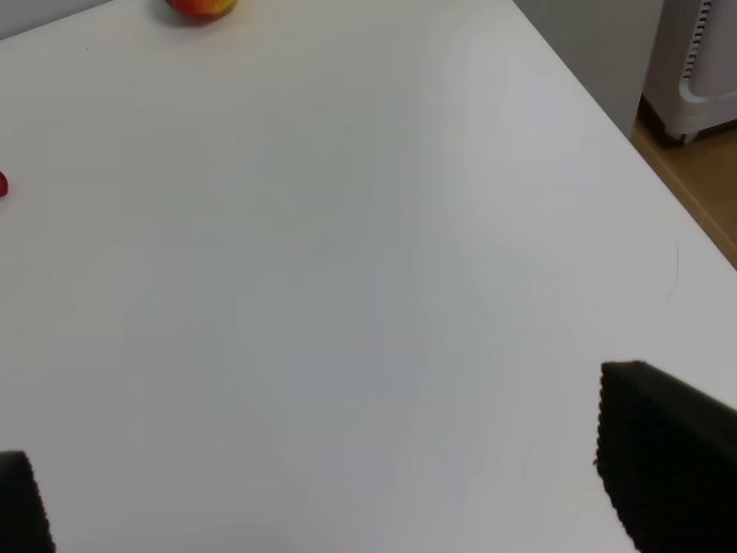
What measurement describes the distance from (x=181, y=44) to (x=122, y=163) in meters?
0.132

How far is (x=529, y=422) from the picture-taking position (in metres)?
0.340

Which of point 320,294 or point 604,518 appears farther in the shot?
point 320,294

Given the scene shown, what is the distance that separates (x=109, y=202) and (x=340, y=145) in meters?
0.148

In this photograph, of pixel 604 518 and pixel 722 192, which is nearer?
pixel 604 518

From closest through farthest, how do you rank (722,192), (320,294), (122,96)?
1. (320,294)
2. (122,96)
3. (722,192)

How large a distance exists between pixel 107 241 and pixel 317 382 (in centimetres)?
17.0

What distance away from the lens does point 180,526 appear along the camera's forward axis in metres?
0.330

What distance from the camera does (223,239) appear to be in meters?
0.439

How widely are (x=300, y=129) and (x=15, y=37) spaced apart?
11.03 inches

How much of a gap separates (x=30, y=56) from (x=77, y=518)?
39.5 cm

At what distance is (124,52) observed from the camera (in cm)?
57.6

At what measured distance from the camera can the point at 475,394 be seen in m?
0.352

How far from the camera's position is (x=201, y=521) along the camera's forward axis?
1.083ft

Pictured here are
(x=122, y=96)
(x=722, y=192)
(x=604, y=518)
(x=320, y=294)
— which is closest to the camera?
(x=604, y=518)

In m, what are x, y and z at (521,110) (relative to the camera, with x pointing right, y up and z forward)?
(0.097, 0.105, 0.480)

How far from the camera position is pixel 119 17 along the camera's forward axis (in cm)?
60.8

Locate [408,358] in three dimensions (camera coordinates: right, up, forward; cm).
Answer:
(2.0, -4.0, 37.0)

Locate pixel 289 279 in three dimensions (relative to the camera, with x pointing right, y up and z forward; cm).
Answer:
(-4.3, -0.2, 41.3)

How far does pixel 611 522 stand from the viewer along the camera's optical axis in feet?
1.015

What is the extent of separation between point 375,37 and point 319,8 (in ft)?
0.210

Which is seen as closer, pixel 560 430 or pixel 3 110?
pixel 560 430

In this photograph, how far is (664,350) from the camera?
0.355 m
